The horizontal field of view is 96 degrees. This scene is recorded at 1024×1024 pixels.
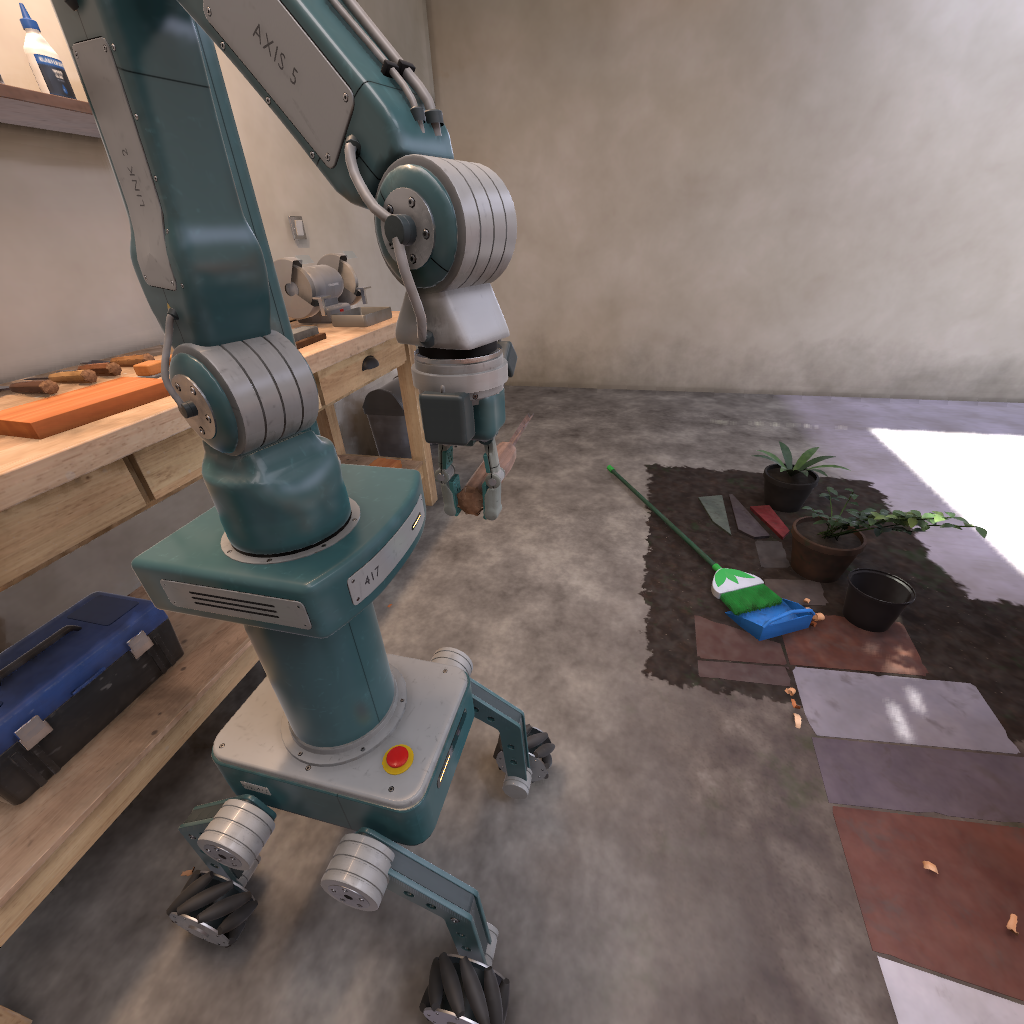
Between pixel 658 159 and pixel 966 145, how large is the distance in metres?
1.678

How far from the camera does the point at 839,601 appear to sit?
63.19 inches

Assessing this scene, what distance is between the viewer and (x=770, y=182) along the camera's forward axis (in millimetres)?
2894

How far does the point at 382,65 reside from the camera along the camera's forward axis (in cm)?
26.3

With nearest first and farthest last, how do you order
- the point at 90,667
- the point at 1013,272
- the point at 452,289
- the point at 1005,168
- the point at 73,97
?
the point at 452,289
the point at 90,667
the point at 73,97
the point at 1005,168
the point at 1013,272

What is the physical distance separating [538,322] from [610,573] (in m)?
2.577

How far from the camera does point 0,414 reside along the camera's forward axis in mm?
801

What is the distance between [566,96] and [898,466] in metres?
2.977

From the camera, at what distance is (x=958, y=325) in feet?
9.929

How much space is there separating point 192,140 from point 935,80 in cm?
391.7

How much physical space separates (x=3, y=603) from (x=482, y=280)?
1.574 meters

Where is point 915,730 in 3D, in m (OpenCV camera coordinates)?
(1.045, 0.566, 1.194)

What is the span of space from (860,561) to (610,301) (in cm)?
251.8

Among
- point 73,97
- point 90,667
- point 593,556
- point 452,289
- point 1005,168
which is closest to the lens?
point 452,289

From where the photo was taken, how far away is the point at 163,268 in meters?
0.405

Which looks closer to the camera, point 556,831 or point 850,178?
point 556,831

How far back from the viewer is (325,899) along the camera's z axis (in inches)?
36.98

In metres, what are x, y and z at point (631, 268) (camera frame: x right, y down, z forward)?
(0.861, -1.754, 3.321)

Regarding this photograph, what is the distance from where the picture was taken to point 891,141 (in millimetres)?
2671

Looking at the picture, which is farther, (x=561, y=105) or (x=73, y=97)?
(x=561, y=105)

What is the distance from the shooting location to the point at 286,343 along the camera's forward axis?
19.26 inches

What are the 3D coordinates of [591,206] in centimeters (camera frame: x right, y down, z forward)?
(55.0, -211.4, 319.0)

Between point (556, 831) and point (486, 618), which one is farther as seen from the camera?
point (486, 618)
